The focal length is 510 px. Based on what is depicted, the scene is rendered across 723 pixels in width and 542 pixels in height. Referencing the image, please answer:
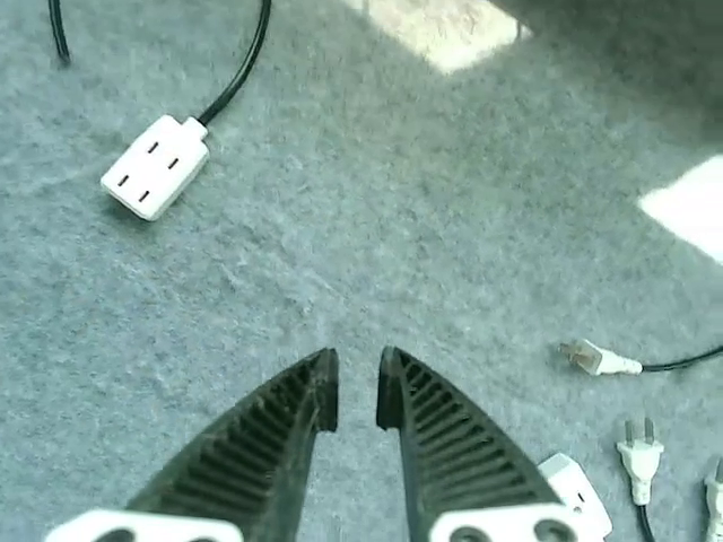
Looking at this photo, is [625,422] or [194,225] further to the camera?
[625,422]

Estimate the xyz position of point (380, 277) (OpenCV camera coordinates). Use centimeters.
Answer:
(0.3, 0.3, 28.8)

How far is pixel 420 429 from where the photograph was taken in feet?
0.326

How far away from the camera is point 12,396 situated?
0.261 meters

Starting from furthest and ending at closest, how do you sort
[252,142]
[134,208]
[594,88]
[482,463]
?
[594,88] > [252,142] > [134,208] > [482,463]

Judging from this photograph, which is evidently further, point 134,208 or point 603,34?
point 603,34

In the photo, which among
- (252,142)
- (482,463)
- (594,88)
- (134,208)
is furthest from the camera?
(594,88)

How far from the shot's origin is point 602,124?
12.17 inches

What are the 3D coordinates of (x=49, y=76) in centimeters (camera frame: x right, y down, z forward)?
(-16.9, -10.2, 26.5)

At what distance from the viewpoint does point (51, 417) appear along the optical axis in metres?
0.264

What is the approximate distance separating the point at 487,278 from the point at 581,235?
64 millimetres

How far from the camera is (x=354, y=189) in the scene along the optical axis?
28.7cm

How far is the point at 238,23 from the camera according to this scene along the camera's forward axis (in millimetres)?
279

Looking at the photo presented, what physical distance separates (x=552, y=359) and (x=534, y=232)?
76 mm

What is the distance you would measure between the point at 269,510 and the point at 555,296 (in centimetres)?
25.6

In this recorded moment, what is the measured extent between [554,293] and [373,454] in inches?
5.56

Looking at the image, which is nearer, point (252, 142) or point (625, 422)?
point (252, 142)

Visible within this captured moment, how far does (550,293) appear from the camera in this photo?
11.93 inches

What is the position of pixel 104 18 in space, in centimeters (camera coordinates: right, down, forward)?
(-14.3, -13.4, 26.9)

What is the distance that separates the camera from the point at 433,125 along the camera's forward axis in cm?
29.4

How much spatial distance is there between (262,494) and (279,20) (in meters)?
0.267

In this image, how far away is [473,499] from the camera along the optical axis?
0.270 feet

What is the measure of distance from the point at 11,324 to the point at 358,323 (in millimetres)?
179
